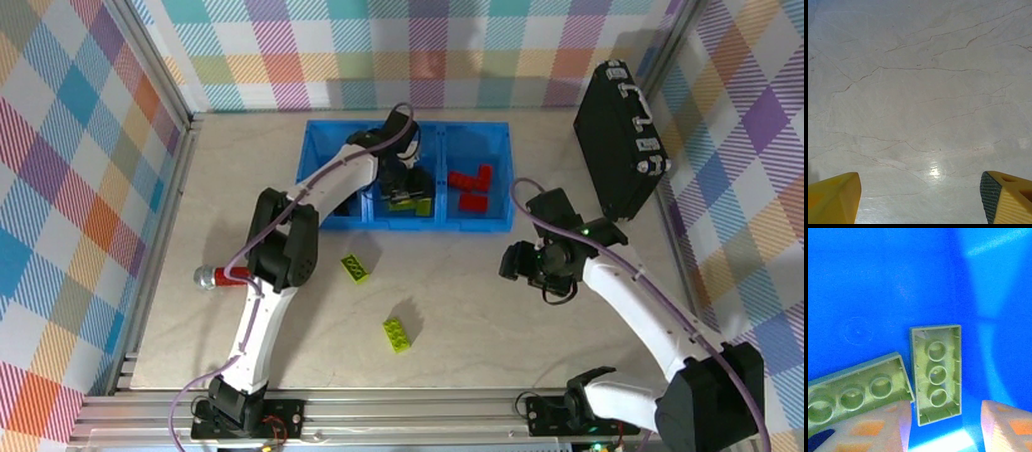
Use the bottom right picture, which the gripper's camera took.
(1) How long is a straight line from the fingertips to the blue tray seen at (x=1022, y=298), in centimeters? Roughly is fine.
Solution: 6
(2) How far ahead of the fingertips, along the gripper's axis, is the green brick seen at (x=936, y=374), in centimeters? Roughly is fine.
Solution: 3
